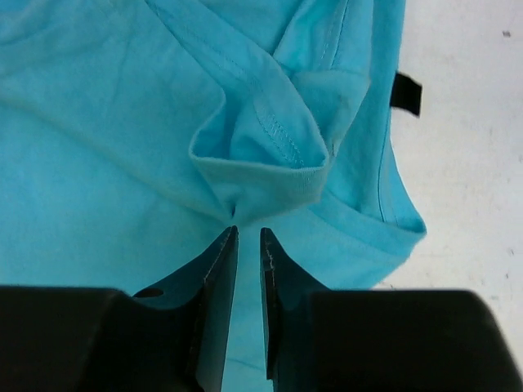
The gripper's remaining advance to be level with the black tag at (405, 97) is fifty-seven millimetres.
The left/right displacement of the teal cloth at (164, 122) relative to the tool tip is forty-six millimetres left.
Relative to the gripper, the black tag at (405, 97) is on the right.
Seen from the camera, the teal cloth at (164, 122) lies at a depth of one hundred seventy millimetres.
